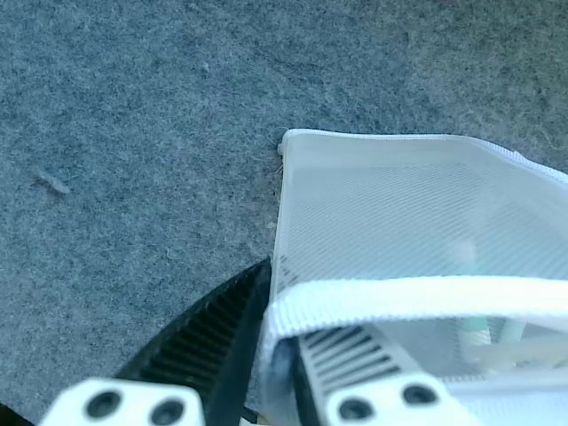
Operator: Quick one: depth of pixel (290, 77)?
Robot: 28.7 centimetres
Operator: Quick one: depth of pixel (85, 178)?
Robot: 27.5 centimetres
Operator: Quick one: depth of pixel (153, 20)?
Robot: 28.4 centimetres
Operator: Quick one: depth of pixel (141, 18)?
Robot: 28.3 centimetres
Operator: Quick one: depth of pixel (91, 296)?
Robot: 27.1 centimetres
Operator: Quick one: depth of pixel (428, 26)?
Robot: 29.5 centimetres
